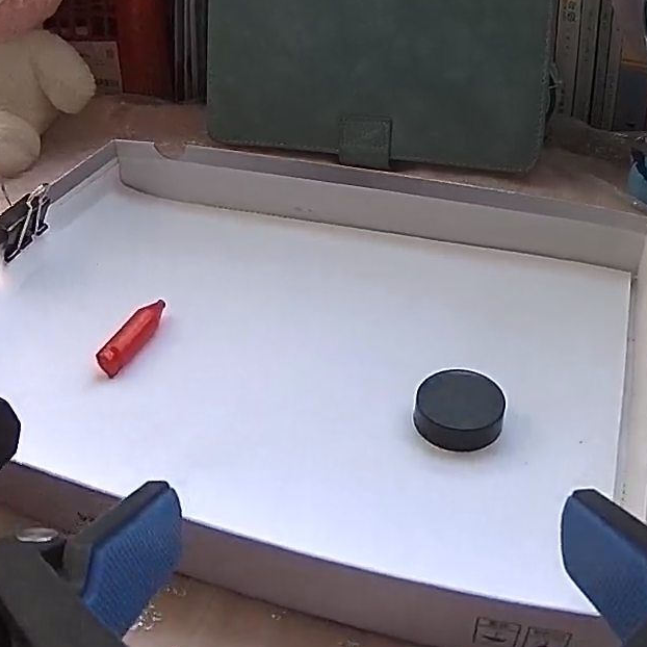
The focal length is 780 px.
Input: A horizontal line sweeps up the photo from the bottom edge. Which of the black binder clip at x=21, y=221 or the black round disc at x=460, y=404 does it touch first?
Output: the black round disc
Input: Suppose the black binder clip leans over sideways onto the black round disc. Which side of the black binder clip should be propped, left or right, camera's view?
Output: right
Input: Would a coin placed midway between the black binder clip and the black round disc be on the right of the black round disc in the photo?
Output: no
